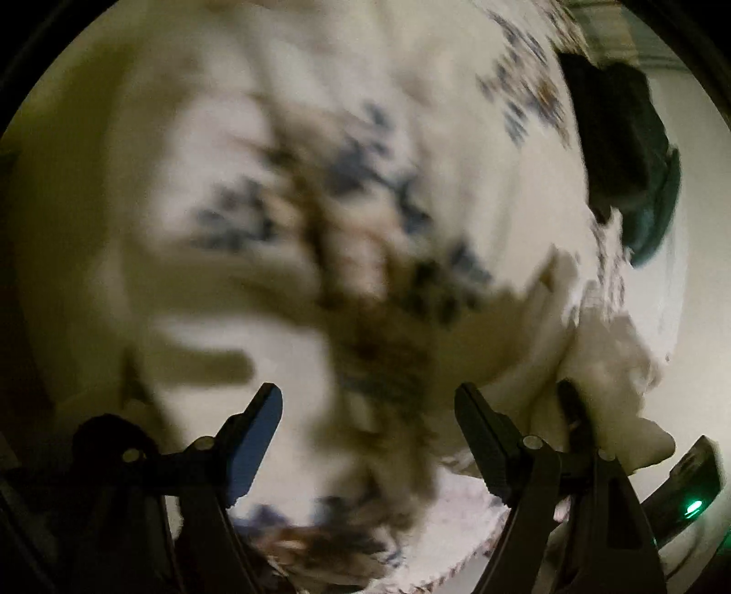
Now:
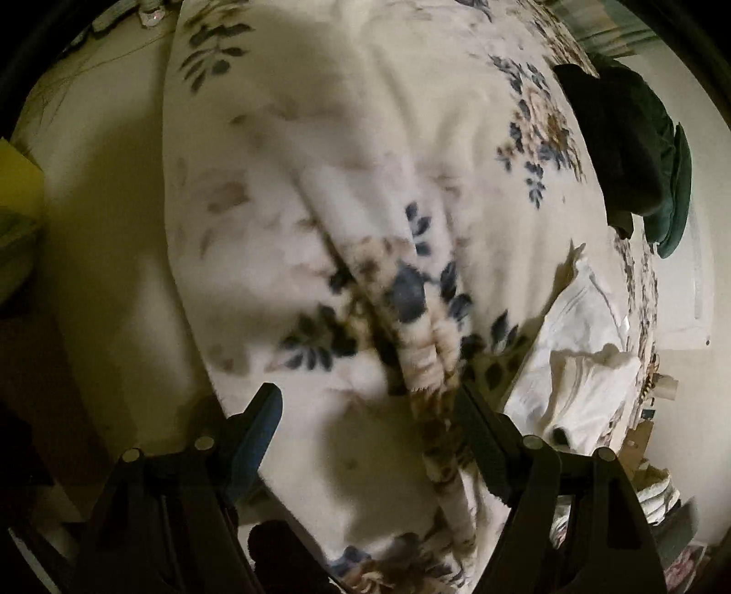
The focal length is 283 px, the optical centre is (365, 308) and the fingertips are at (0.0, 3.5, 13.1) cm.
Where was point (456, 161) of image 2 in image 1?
[432, 77]
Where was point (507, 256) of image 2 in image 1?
[477, 179]
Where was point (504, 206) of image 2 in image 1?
[479, 130]
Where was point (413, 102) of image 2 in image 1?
[398, 21]
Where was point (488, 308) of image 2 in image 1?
[449, 230]
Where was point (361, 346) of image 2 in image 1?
[293, 238]
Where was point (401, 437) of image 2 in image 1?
[327, 360]
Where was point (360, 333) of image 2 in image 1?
[294, 223]
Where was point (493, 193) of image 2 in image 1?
[468, 114]
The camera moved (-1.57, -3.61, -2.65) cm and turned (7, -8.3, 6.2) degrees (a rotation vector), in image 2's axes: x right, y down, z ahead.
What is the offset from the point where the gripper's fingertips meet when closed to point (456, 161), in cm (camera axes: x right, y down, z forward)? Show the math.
Same point in image 1: (432, 77)
Lens distortion: too large to triangulate
Estimated depth ≈ 17.5 cm
Right of the camera ≈ 6.5 cm
Down from the camera ≈ -10.5 cm
From the fingertips = (right, down, depth) − fingertips = (6.5, -10.5, 17.5) − (0.0, 3.5, 13.1) = (6.5, -14.0, 4.4) cm
Would closing now pinch that exact spot? no
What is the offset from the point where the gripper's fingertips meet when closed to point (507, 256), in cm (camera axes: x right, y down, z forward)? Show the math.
Same point in image 1: (477, 179)
Lens distortion: too large to triangulate
Estimated depth ≈ 19.3 cm
Right of the camera ≈ 10.8 cm
Down from the camera ≈ -3.9 cm
From the fingertips = (right, down, depth) − fingertips = (10.8, -3.9, 19.3) − (0.0, 3.5, 13.1) = (10.8, -7.4, 6.2) cm
Would closing now pinch that exact spot? no
